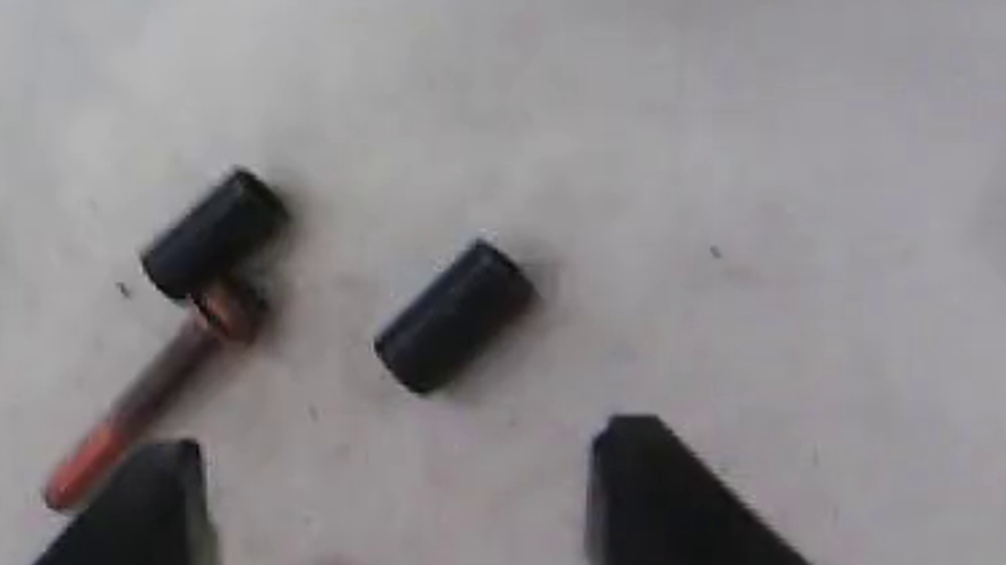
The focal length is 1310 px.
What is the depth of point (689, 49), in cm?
24.5
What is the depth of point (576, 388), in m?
0.240
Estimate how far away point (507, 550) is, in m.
0.239
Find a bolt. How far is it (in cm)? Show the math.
Position in the image: (227, 313)
Endpoints: (46, 495), (251, 290)
Apparent span = √((251 − 46)² + (495 − 290)²) = 290 px
Physical span ≈ 6.1 cm
Depth = focal length × physical span / apparent span = 1310 × 6.1 / 290 = 27.6 cm
